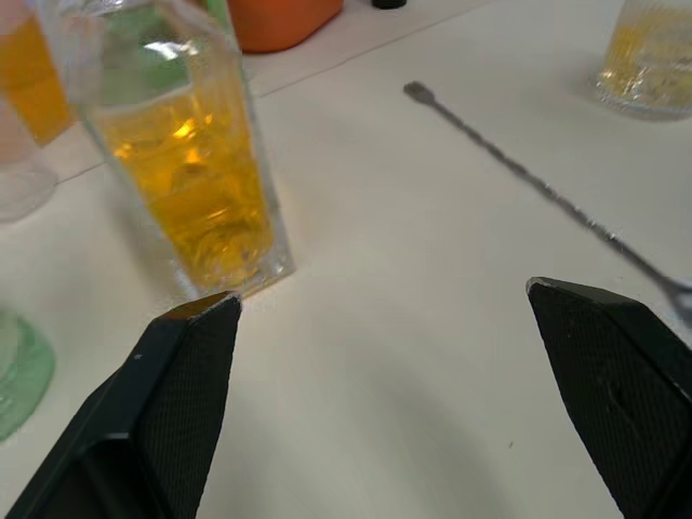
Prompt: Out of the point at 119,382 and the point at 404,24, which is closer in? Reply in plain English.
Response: That's the point at 119,382.

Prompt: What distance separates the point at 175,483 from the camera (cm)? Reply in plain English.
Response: I'd estimate 6.5 centimetres.

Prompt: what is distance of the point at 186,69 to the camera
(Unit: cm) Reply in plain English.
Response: Around 14.2 centimetres.

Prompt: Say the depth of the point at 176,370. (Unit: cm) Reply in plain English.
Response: Close to 6.6 centimetres.

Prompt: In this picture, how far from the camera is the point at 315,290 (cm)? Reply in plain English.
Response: 21.0 centimetres.

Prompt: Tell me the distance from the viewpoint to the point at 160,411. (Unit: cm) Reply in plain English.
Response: 6.2 centimetres, roughly.

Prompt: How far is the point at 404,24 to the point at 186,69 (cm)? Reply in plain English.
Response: About 34.0 centimetres.

